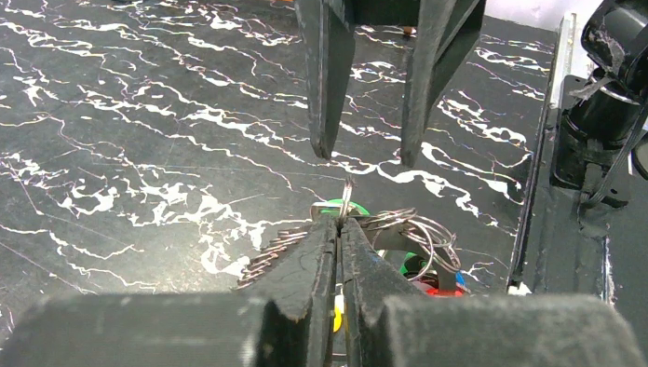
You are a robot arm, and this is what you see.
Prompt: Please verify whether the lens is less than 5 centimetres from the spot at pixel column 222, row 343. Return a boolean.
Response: True

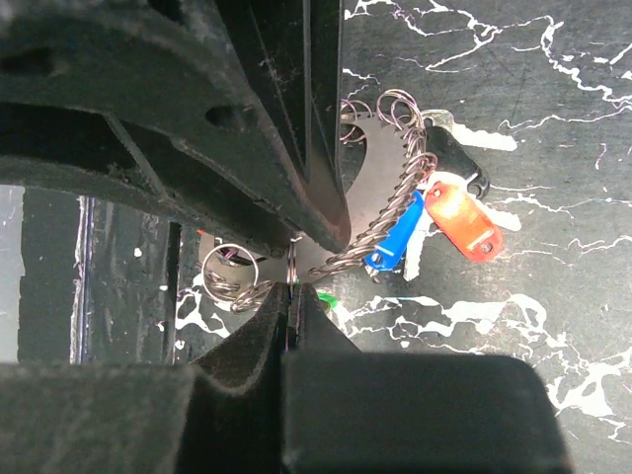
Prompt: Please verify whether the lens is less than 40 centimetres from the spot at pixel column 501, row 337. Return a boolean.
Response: True

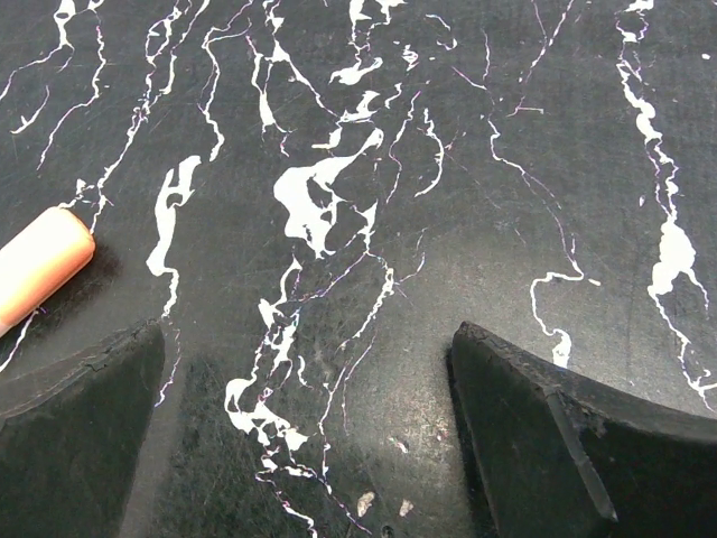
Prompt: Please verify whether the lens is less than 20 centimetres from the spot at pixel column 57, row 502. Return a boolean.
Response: True

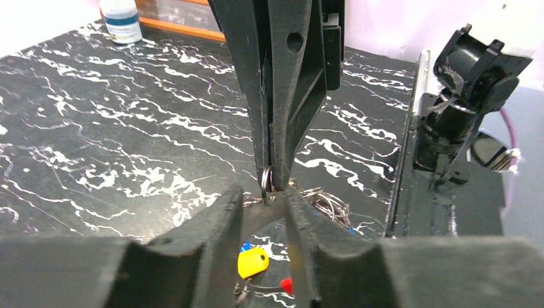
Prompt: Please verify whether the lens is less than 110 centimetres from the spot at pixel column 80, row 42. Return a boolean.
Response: True

